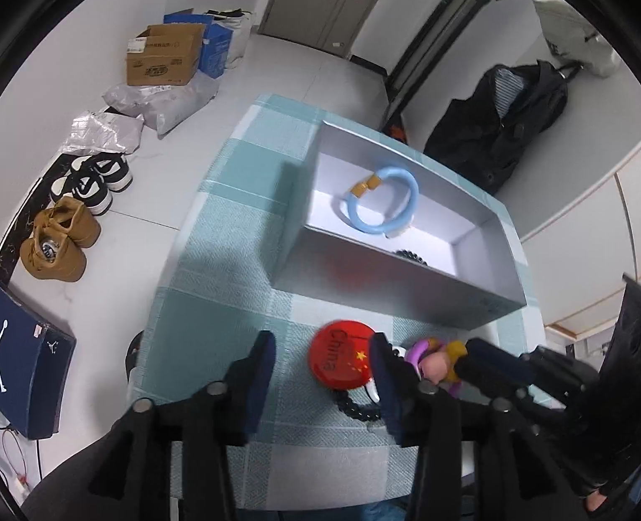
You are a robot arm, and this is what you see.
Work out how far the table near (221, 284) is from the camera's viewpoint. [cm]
About 14.3 cm

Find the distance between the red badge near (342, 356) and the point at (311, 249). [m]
About 0.057 m

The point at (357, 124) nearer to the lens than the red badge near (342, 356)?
No

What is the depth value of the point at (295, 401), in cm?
About 12.6 cm

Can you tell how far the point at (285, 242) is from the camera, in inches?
About 5.6 in

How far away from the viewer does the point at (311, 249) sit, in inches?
About 4.6 in

